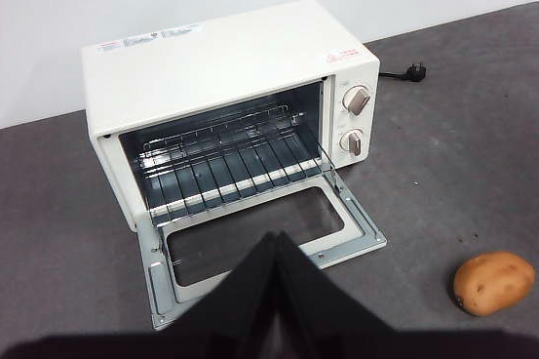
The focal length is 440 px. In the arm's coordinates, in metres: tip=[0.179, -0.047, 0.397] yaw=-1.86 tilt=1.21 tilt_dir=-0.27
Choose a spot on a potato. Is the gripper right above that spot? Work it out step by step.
Potato: pixel (492, 281)
Going straight down, the gripper lands: below the image
Gap right in the image ~ 0.223 m
Gap up in the image ~ 0.199 m
Image right, in the arm's axes = (cos(yaw), sin(yaw)) = (cos(-1.86), sin(-1.86)) = (-0.285, -0.958)
Image up, in the arm's axes = (-sin(yaw), cos(yaw)) = (0.958, -0.285)
Move = gap right * image right + gap up * image up = 0.223 * (-0.285, -0.958) + 0.199 * (0.958, -0.285) = (0.127, -0.270) m
New position = tip + move = (0.179, -0.047) + (0.127, -0.270) = (0.306, -0.317) m
Length of the move = sqrt(0.127**2 + (-0.270)**2) = 0.298 m
Lined up (within 0.02 m)? 0.298 >= 0.02, so no
